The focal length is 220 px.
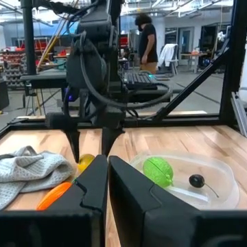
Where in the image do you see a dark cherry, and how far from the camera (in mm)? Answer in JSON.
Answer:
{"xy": [197, 181], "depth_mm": 419}

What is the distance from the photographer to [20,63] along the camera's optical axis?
386.3 centimetres

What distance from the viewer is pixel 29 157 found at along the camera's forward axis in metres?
0.438

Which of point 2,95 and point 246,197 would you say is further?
point 2,95

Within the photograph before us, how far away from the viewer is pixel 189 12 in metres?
4.391

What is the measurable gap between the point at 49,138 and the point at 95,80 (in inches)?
14.03

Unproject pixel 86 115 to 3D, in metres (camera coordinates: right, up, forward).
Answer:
(-0.070, 0.015, 0.409)

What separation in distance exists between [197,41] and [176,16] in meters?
0.644

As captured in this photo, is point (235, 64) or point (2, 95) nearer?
point (235, 64)

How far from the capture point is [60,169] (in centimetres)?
44.6

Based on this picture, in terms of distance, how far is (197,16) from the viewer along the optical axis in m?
4.421

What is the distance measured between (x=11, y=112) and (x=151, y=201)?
370.3 centimetres

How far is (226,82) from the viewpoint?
27.79 inches

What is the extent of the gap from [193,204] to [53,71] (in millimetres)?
941

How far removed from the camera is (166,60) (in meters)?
3.774

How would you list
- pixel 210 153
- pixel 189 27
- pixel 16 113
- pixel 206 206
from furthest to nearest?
pixel 189 27, pixel 16 113, pixel 210 153, pixel 206 206

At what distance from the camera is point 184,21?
4.436m

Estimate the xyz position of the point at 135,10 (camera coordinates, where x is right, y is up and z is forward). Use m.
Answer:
(0.212, 2.123, 4.279)
